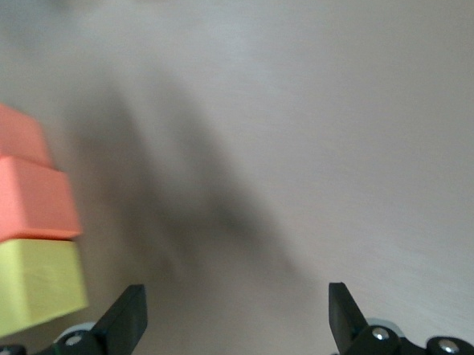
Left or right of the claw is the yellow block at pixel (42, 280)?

Left!

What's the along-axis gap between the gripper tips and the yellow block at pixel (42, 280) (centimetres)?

6.2 centimetres forward.

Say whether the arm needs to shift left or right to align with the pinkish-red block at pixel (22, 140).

Left, as far as I can tell.

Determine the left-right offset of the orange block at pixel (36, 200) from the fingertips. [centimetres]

16.3 centimetres to the left to line up with the orange block at pixel (36, 200).

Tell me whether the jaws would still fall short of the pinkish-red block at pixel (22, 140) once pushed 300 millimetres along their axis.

no

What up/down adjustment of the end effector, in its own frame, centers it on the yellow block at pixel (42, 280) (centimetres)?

In the gripper's own frame, the vertical correction needed to align with the yellow block at pixel (42, 280) is 2.5 centimetres down.

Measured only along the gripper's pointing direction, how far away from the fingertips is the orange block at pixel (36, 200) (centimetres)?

8.4 centimetres forward.

